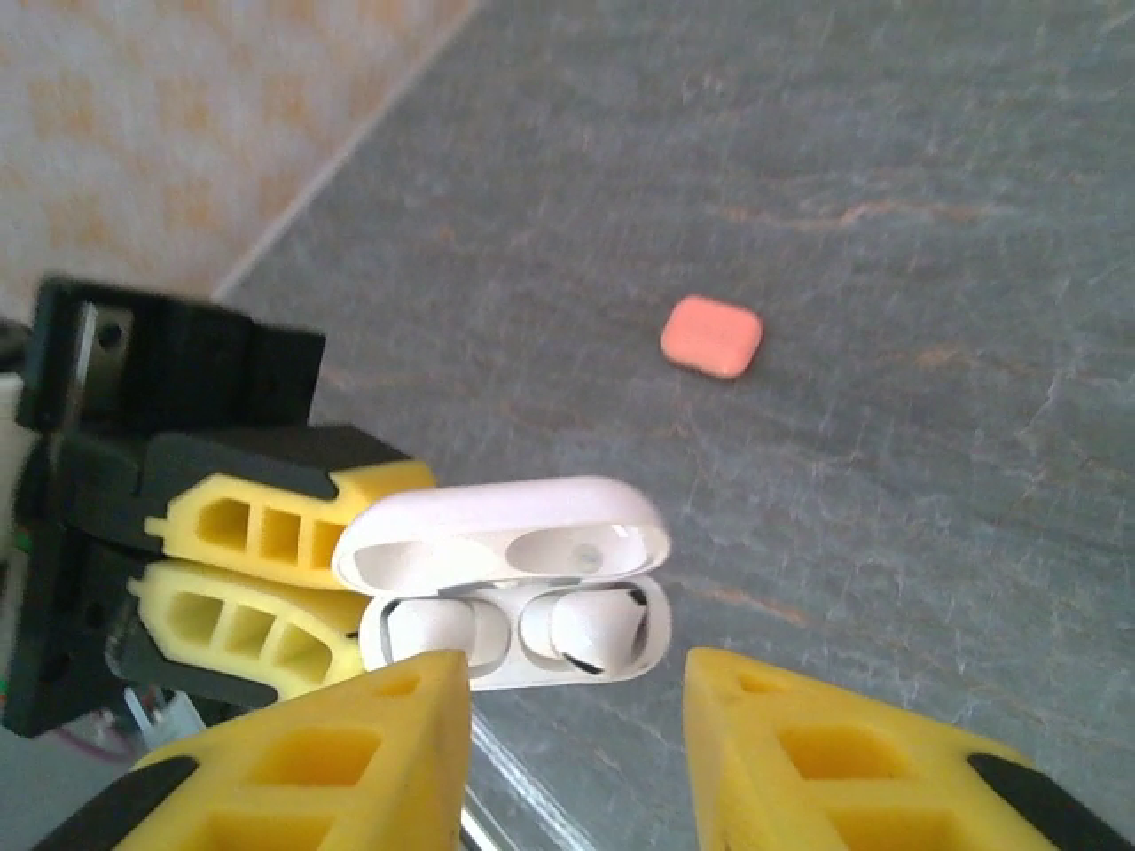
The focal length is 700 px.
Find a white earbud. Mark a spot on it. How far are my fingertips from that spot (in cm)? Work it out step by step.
Where the fingertips would meet: at (577, 680), depth ≈ 9.3 cm
White earbud: at (422, 624), depth ≈ 12.9 cm
Ahead = object depth - fingertip depth = 12.9 - 9.3 = 3.6 cm
Right of the fingertips ≈ -2.9 cm
Down from the fingertips ≈ 0.3 cm
Distance = sqrt(ahead^2 + right^2 + down^2) = sqrt(3.6^2 + (-2.9)^2 + 0.3^2) = 4.6 cm
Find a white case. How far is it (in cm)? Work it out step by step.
Position in the image: (493, 550)
Opposite edges: (368, 594), (642, 575)
Size in pixels = sqrt((642 - 368)^2 + (594 - 575)^2) = 275 px
Real size ≈ 5.2 cm
Depth = focal length * real size / size in pixels = 700 * 5.2 / 275 = 13.2 cm
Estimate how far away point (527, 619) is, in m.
0.13
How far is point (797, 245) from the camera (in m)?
0.45
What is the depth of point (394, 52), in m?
0.74
